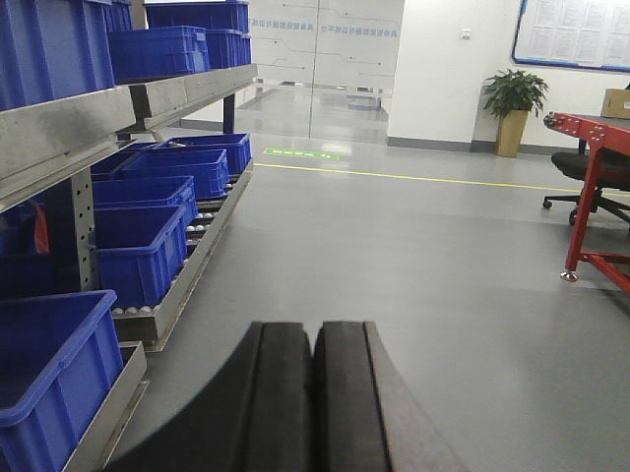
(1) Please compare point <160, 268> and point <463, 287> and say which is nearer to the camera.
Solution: Point <160, 268> is closer to the camera.
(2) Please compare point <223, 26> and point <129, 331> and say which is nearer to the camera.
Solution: Point <129, 331> is closer to the camera.
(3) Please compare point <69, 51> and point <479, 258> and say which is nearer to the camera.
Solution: Point <69, 51> is closer to the camera.
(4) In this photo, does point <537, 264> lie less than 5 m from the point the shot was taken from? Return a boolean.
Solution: True
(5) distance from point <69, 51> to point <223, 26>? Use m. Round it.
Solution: Straight line: 1.9 m.
